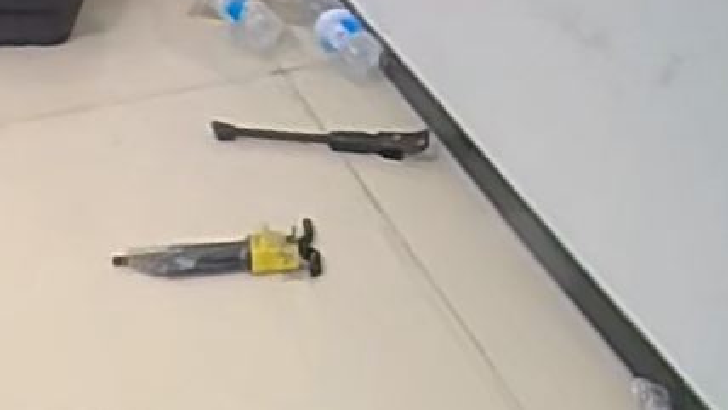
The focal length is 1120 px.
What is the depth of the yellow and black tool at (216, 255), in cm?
120.3
